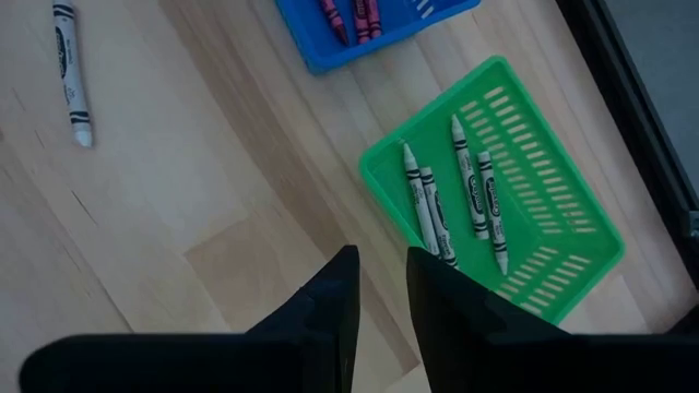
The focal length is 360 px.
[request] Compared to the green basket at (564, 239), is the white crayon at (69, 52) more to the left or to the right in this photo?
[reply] left
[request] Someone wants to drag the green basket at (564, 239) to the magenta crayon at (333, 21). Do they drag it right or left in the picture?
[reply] left
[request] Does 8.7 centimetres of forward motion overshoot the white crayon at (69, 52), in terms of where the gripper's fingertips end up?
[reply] no
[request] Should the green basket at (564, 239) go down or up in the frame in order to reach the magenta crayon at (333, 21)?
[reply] up
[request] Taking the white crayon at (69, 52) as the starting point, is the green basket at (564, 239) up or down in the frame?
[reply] down
